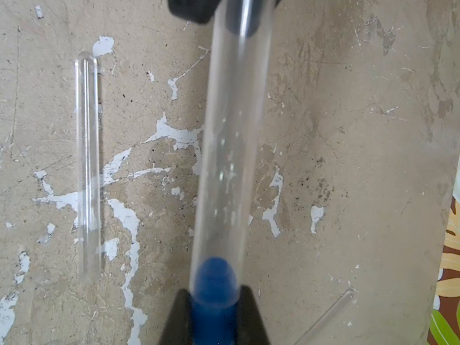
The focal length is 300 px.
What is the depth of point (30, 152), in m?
0.196
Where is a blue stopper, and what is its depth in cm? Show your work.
Pixel: (213, 298)
Opposite edges: (192, 305), (235, 307)
Span in pixels = sqrt((235 - 192)^2 + (307 - 305)^2) = 43 px
Real span: about 1.2 cm
Depth = focal length * real span / span in pixels = 300 * 1.2 / 43 = 8.4 cm
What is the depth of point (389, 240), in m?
0.411
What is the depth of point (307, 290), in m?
0.339
